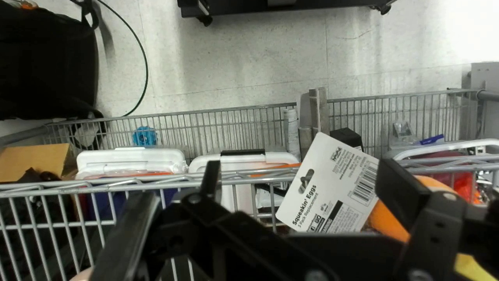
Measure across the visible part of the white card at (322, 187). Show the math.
Real size ≈ 7.5 cm
Edges: (296, 174), (371, 212)
Apparent size = √((371 - 296)² + (212 - 174)²) = 84 px
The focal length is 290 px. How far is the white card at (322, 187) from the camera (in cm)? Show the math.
Depth = focal length × real size / apparent size = 290 × 7.5 / 84 = 25.9 cm
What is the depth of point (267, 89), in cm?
98.2
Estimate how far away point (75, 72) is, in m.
0.897
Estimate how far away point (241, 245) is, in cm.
8.2
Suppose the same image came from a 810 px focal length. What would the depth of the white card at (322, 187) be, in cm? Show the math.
Depth = focal length × real size / apparent size = 810 × 7.5 / 84 = 72.3 cm
